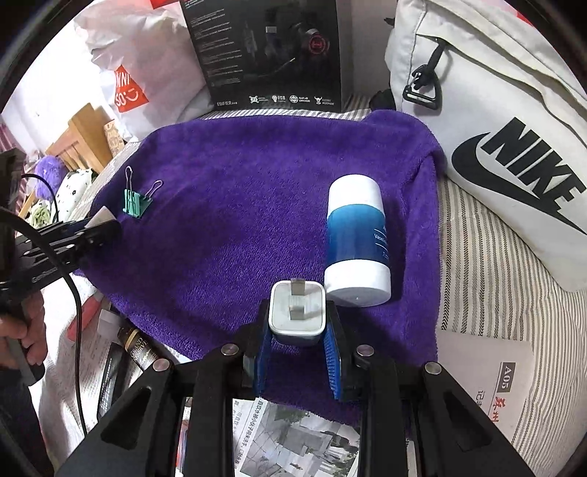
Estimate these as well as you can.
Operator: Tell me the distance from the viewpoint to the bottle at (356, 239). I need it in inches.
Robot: 4.4 in
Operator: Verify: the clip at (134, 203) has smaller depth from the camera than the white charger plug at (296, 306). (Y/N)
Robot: N
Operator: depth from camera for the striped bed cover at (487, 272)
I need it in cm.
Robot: 12.8 cm
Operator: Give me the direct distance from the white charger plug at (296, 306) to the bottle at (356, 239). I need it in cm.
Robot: 4.5 cm
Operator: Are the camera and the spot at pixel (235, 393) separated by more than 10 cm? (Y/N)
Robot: N
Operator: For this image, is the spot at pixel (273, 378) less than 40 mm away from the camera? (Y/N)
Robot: N
